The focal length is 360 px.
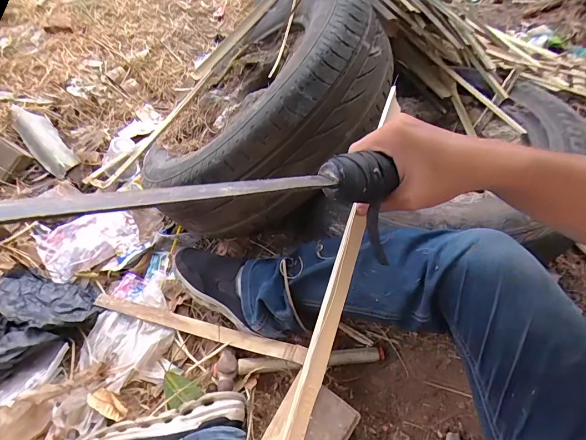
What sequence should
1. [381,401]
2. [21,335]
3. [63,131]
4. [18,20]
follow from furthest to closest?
[18,20] > [63,131] > [21,335] > [381,401]

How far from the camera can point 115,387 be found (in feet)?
2.032

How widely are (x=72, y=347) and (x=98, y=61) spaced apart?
102.5 centimetres

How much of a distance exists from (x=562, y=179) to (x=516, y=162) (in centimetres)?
4.2

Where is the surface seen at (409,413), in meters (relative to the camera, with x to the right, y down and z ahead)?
(0.193, 0.321, 0.588)

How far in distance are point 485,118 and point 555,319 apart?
52.5 centimetres

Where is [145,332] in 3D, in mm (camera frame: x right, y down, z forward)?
(-289, 221, 692)

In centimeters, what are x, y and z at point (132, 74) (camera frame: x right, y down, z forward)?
(-55.4, -49.9, 123.8)

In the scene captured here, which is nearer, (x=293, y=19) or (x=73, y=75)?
(x=293, y=19)

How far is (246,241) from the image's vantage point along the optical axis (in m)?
0.829

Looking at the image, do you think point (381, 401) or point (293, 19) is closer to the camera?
point (381, 401)

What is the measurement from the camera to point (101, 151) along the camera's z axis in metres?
1.040

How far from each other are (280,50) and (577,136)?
2.076ft

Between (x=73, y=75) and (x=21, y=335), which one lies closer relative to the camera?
(x=21, y=335)

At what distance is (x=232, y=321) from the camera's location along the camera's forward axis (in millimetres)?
691

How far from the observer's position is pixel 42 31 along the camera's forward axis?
134.0 cm

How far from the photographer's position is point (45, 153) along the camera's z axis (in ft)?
3.296

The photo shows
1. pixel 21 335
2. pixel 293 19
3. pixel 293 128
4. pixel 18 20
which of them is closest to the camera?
pixel 293 128

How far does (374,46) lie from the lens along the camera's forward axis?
62.6 centimetres

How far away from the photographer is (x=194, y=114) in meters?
0.845

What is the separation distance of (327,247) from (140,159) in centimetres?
69.5

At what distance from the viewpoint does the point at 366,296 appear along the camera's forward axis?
0.535 meters

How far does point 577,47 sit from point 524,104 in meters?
1.075
